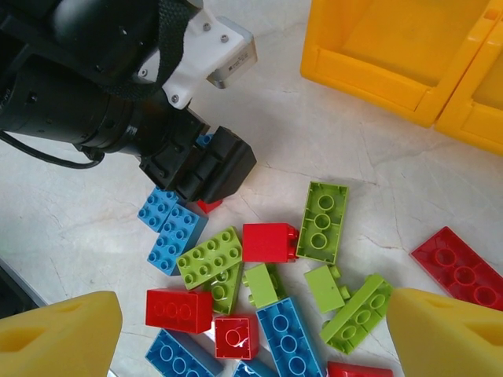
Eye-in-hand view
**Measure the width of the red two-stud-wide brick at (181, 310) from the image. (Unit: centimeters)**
about 3.3 cm

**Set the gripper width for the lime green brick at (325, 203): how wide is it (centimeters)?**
about 3.1 cm

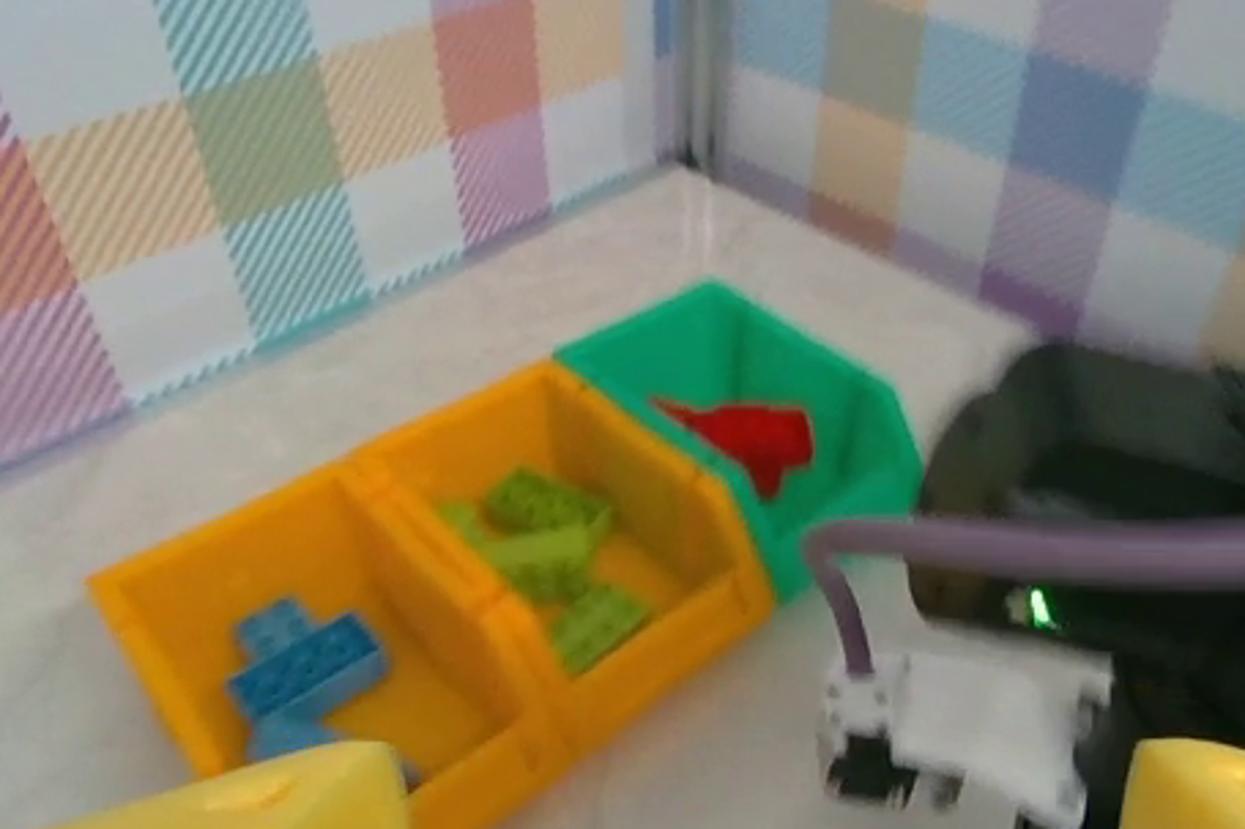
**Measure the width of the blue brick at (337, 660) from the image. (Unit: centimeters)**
about 3.6 cm

